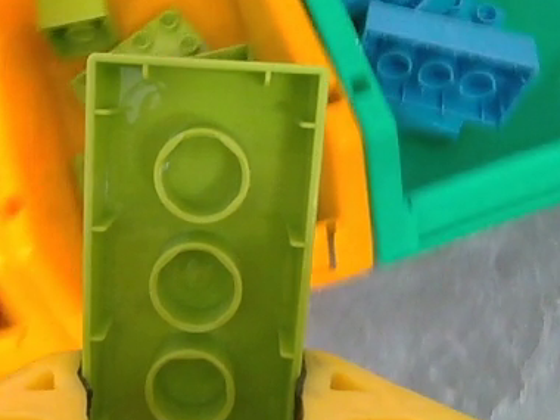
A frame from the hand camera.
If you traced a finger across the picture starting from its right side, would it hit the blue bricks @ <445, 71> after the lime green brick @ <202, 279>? no
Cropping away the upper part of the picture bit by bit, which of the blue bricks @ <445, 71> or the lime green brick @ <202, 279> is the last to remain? the lime green brick
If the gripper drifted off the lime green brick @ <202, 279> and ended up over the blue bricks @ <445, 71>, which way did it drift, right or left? right
